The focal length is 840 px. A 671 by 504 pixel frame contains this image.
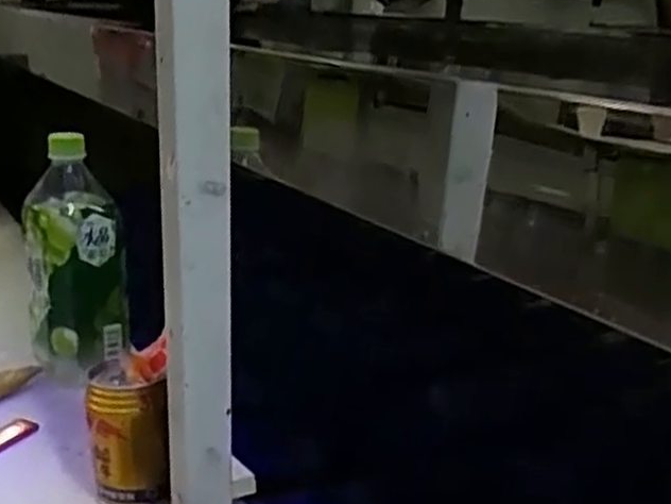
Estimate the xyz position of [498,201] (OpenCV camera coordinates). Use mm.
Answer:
(244, -75, 1283)

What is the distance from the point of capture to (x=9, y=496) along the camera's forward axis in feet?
1.866

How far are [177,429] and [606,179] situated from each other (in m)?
0.792

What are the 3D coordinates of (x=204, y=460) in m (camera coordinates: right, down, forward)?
(-0.079, 0.126, 0.498)

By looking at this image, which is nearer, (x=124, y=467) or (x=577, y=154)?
(x=124, y=467)

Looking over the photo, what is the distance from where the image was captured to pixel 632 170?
104.7cm

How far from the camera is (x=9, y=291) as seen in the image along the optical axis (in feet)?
3.563

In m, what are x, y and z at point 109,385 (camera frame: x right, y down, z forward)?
(-0.152, 0.089, 0.557)

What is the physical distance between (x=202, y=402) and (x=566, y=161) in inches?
32.17

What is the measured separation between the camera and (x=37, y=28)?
1.383 m

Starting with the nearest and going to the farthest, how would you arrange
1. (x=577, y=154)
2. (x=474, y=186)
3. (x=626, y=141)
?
(x=474, y=186) → (x=626, y=141) → (x=577, y=154)

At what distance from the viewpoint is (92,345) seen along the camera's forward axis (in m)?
0.721

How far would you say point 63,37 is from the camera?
4.398ft

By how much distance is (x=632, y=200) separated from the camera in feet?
3.625

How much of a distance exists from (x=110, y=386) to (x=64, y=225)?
19.6 centimetres

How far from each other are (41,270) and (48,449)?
0.504 feet

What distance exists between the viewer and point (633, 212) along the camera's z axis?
1126mm

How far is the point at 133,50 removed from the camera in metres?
0.781

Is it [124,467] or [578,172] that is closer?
[124,467]

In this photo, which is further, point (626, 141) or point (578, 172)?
point (578, 172)

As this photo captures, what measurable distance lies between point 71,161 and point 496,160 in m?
0.680

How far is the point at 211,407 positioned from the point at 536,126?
2.618 feet

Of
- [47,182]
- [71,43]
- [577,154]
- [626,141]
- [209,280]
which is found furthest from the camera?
[71,43]
